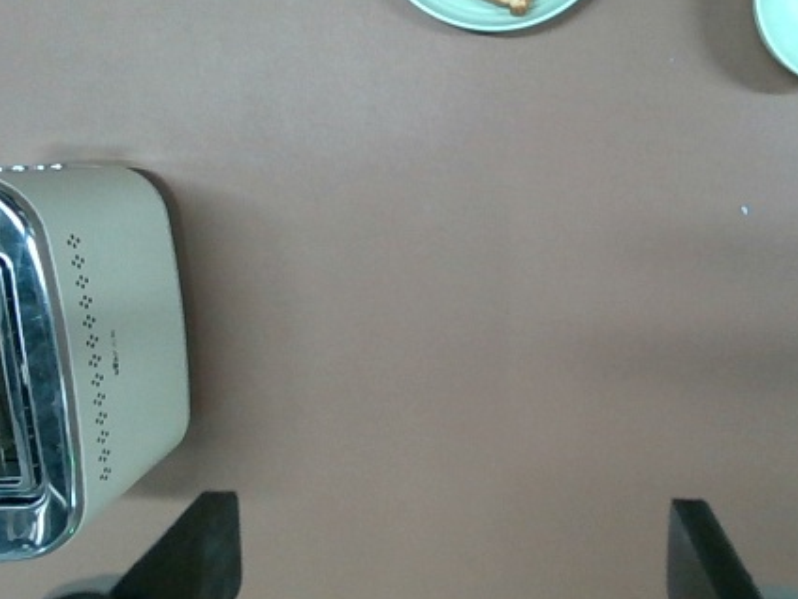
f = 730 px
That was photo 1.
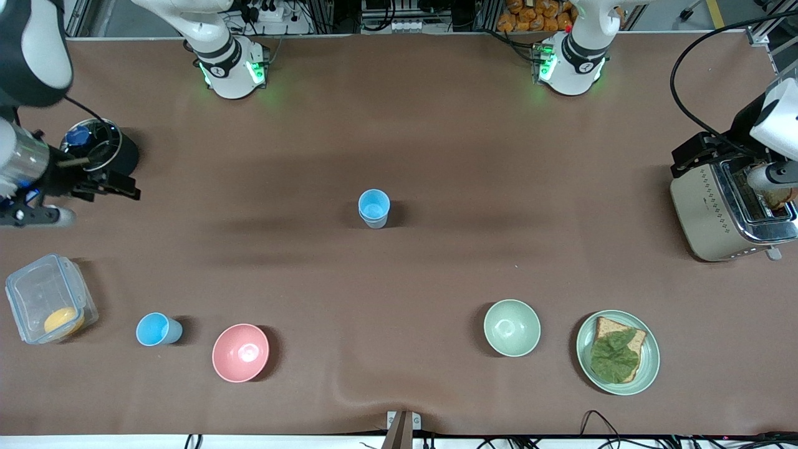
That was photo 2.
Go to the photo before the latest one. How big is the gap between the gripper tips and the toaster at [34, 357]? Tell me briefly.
I'd put it at 406 mm.
